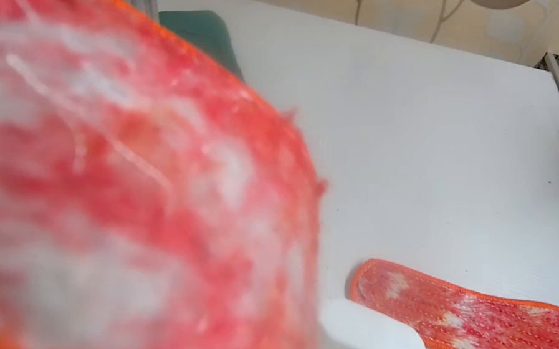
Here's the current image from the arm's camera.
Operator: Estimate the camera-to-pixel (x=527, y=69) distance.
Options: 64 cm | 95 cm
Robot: 64 cm
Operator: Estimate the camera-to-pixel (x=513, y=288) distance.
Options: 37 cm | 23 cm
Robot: 37 cm
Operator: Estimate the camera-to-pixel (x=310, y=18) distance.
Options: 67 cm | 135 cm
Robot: 67 cm
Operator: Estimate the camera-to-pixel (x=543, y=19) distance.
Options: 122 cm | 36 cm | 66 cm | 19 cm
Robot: 66 cm
